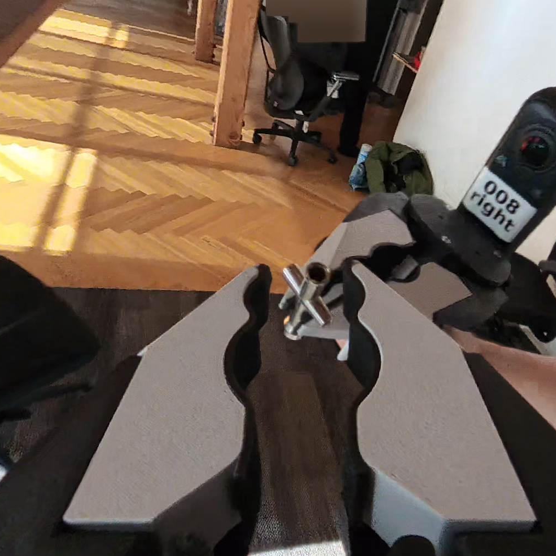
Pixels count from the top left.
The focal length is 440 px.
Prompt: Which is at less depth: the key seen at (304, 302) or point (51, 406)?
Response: Between the key seen at (304, 302) and point (51, 406), the one closer to the camera is the key seen at (304, 302).

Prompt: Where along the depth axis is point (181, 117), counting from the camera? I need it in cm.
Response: In camera coordinates, point (181, 117) has a depth of 371.3 cm.

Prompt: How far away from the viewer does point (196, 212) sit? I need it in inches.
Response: From the lens, point (196, 212) is about 102.6 in away.

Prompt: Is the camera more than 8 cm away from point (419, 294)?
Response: Yes.

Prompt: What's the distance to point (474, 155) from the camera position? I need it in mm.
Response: In camera coordinates, point (474, 155) has a depth of 2705 mm.

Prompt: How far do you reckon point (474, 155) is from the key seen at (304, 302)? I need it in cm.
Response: Point (474, 155) and the key seen at (304, 302) are 291.6 cm apart.

